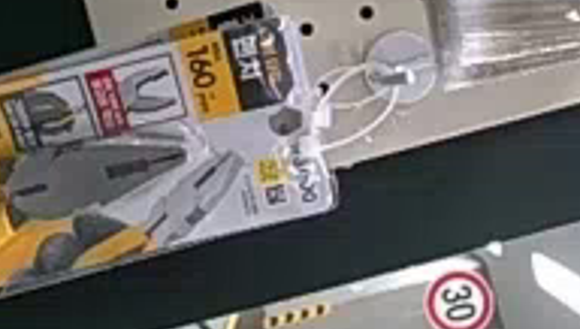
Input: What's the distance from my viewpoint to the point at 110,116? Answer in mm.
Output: approximately 223 mm
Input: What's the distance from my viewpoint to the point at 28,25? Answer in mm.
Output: approximately 322 mm
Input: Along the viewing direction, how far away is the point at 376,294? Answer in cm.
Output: approximately 487.4 cm
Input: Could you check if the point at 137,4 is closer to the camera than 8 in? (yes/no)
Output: no
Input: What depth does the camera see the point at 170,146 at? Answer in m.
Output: approximately 0.225 m
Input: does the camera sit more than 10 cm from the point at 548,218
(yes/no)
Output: yes
